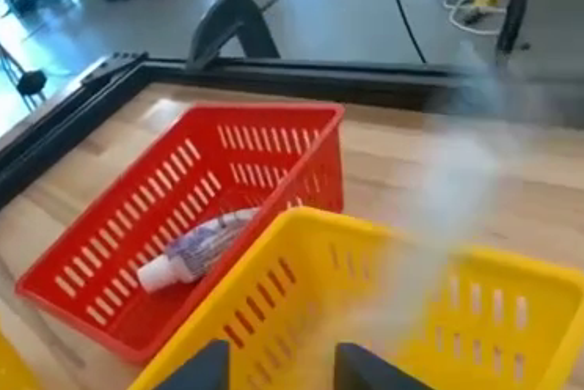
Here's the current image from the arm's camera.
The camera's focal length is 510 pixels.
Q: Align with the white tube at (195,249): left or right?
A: Should be left.
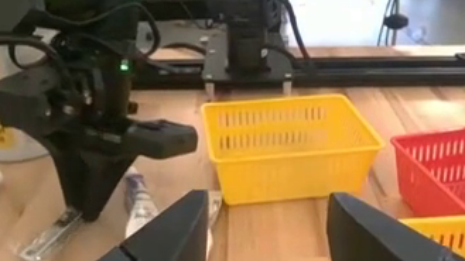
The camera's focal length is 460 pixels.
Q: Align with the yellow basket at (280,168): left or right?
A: Should be right.
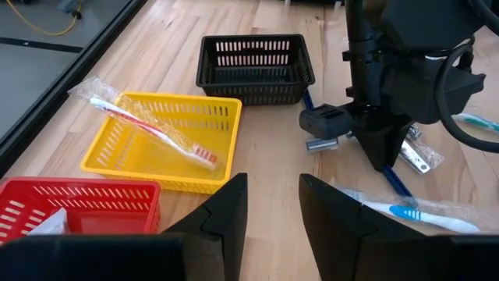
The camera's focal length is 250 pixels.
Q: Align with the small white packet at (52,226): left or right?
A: Should be left.
